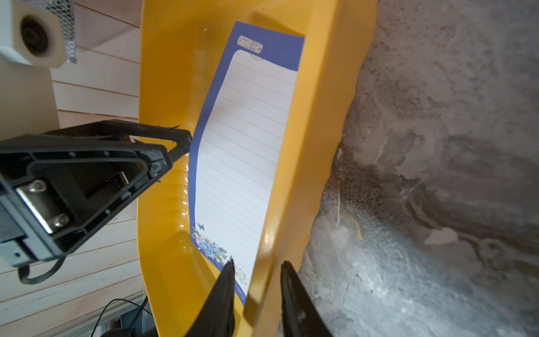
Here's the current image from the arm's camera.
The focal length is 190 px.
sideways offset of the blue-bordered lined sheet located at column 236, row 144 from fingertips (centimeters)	2.2 to the left
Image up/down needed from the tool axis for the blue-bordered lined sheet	up
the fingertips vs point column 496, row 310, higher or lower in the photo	higher
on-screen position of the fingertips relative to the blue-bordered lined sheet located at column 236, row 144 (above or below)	below
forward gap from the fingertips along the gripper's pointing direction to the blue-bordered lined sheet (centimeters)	10.1
